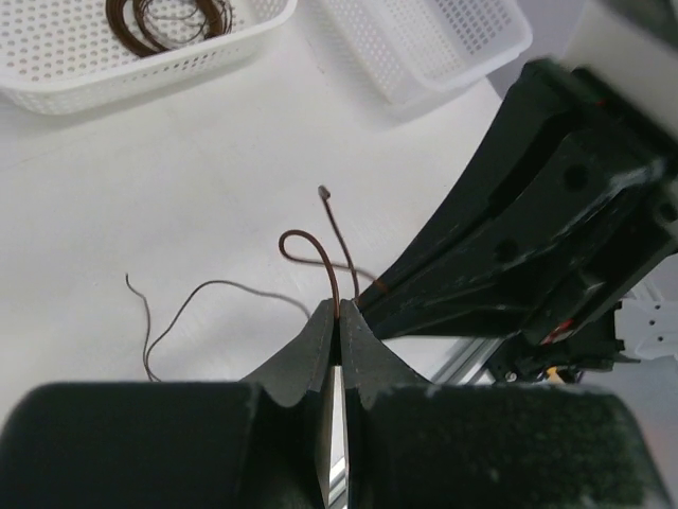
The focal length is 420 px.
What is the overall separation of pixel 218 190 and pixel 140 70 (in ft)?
0.465

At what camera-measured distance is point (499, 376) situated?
57.0 cm

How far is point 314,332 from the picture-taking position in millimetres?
110

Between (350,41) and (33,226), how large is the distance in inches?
18.21

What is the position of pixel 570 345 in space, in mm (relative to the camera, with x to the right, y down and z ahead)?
(303, 98, 513)

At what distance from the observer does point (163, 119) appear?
47.5cm

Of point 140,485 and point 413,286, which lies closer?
point 140,485

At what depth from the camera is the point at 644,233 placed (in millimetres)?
132

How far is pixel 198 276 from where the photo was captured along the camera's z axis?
454 millimetres

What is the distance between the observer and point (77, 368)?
1.295 feet

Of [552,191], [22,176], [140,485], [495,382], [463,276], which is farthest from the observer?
[495,382]

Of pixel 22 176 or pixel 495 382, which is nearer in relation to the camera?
pixel 22 176

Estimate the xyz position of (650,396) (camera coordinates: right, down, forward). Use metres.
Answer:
(0.534, 0.212, 0.671)

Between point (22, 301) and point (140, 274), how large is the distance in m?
0.102

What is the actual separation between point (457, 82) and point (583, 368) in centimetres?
39.5

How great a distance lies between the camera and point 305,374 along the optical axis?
8.1 centimetres

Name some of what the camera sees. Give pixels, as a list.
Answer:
- thin brown strand (321, 248)

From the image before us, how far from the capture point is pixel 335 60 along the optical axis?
586mm
